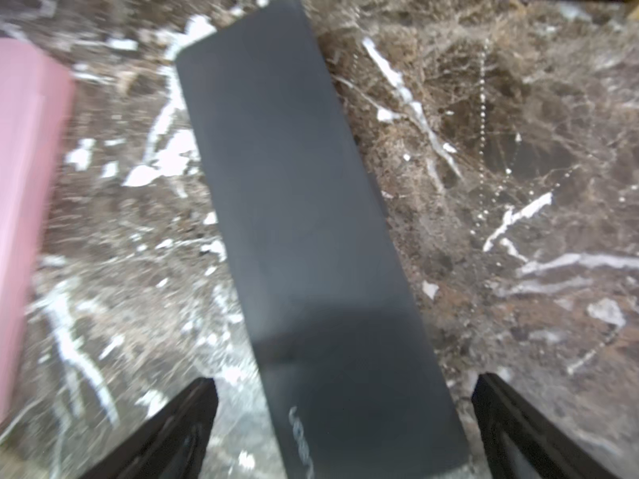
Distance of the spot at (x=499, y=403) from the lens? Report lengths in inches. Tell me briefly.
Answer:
Maybe 2.9 inches.
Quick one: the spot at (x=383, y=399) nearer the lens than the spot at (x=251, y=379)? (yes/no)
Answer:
yes
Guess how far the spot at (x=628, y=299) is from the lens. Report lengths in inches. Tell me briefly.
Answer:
Its depth is about 4.1 inches.
